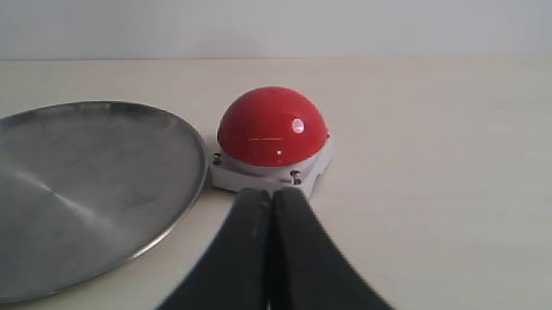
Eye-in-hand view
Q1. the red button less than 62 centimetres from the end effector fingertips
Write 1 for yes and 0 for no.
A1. 1

